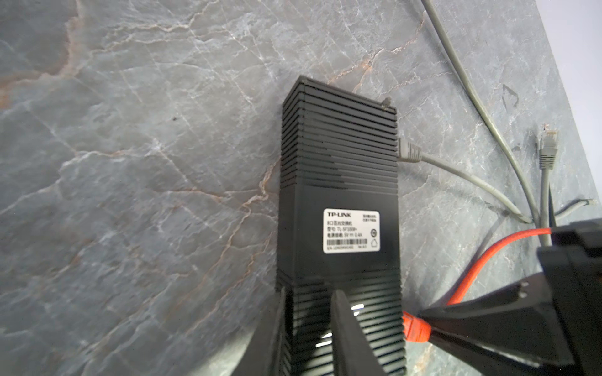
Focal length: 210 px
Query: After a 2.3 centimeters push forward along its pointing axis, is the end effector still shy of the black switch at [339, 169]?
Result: Yes.
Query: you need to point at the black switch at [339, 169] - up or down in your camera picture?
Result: Up.
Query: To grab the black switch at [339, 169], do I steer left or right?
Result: Right.
